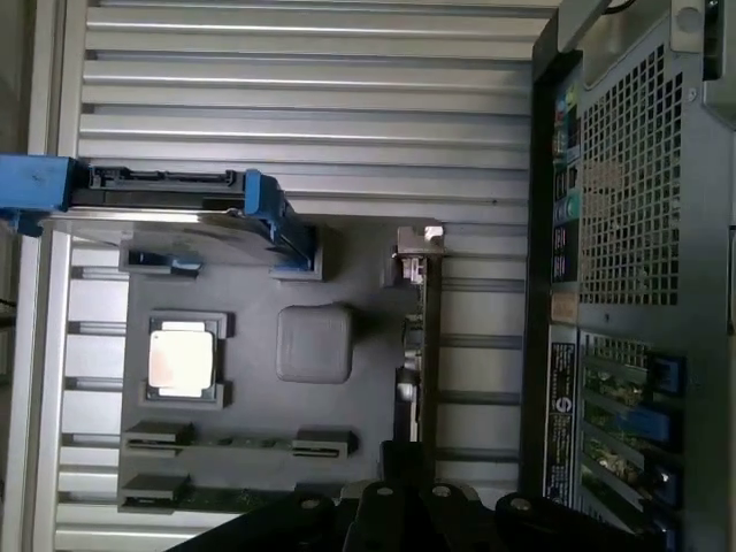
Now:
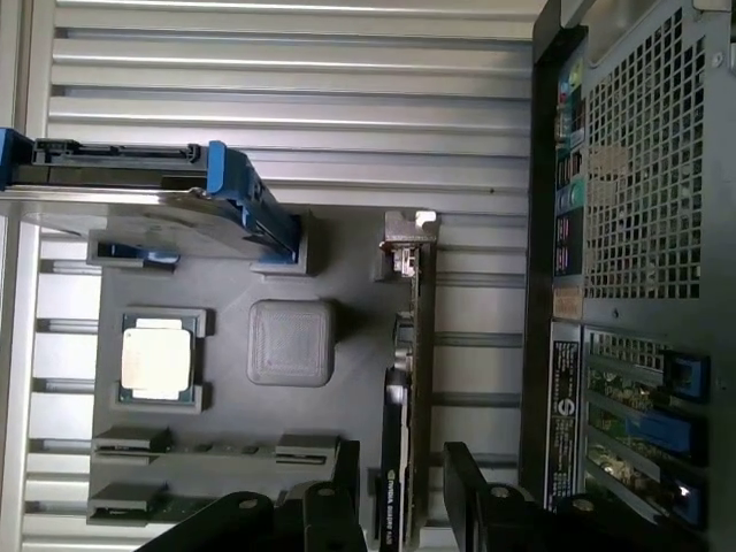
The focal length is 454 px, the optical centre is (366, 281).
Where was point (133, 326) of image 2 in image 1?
[160, 328]
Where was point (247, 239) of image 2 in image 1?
[269, 250]
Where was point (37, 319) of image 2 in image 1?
[68, 321]
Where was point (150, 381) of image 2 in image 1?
[175, 379]
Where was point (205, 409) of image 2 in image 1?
[226, 406]
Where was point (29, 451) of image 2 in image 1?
[61, 445]
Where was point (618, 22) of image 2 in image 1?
[610, 48]
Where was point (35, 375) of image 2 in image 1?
[66, 374]
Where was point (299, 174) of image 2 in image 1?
[313, 186]
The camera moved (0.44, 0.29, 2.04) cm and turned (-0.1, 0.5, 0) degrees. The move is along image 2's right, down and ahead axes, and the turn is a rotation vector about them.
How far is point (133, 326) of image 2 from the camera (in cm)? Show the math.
In image 1: (160, 328)
Lens distortion: small
Without the rotation = (160, 328) rotated by (0.1, -0.5, 0) degrees = (155, 327)
Disparity in x = 155 - 133 = 22 px
Pixels from centre = 155 - 366 = -211 px
Depth = (focal length * move right - pixels from centre * move ahead) / disparity = (454 * 0.44 - (-211) * 2.04) / 22 = (199.76 - (-430.44)) / 22 = 630.2 / 22 = 28.6 cm
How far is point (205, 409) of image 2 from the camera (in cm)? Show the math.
In image 1: (226, 406)
Lens distortion: small
Without the rotation = (226, 406) rotated by (0.1, -0.5, 0) degrees = (222, 405)
Disparity in x = 222 - 205 = 17 px
Pixels from centre = 222 - 366 = -144 px
Depth = (focal length * move right - pixels from centre * move ahead) / disparity = (454 * 0.44 - (-144) * 2.04) / 17 = (199.76 - (-293.76)) / 17 = 493.52 / 17 = 29.0 cm
